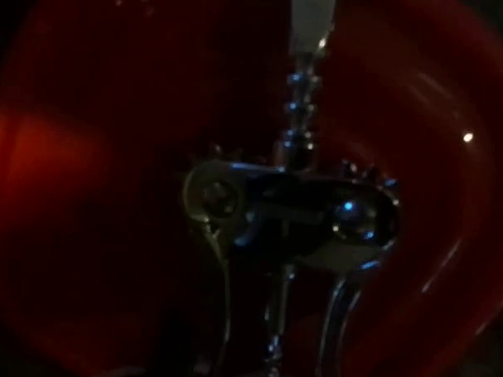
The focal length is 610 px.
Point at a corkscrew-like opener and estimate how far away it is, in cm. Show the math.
Location: (289, 216)
Opposite edges: (199, 229), (397, 202)
Size in the image = sqrt((397 - 199)**2 + (229 - 202)**2) = 200 px
Real size ~ 5.2 cm
Depth = focal length * real size / size in the image = 610 * 5.2 / 200 = 15.9 cm
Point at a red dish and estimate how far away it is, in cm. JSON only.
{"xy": [146, 71], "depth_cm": 16.3}
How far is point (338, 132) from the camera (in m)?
0.166
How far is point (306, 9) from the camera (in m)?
0.139
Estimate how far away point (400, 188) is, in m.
0.174
